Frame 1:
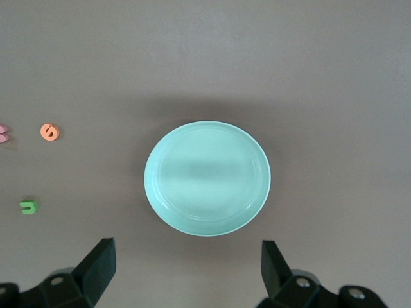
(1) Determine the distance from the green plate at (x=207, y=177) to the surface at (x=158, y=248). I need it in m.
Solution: 0.172
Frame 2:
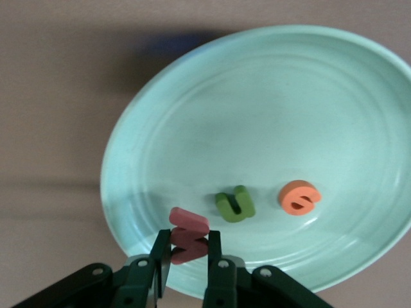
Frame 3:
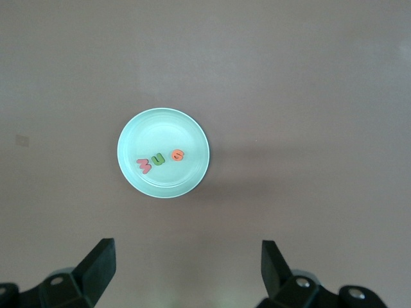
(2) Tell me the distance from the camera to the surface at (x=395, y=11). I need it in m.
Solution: 0.496
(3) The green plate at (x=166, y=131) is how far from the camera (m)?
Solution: 0.547
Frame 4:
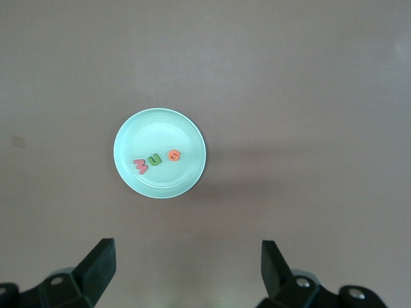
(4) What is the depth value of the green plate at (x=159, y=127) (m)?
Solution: 0.545
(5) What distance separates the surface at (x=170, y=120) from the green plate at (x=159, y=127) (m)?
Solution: 0.030
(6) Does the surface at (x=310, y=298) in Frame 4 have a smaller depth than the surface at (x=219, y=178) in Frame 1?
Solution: yep
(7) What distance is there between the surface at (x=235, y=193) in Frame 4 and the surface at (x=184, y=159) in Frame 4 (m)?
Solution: 0.140
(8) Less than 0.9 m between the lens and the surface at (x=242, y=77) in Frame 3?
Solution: yep
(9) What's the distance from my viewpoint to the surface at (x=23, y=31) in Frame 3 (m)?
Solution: 0.513
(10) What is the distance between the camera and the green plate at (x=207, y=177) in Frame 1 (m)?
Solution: 0.412
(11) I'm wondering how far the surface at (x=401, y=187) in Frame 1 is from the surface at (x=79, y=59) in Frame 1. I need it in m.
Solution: 0.558
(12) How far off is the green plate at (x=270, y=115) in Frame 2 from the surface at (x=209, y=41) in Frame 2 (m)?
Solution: 0.055
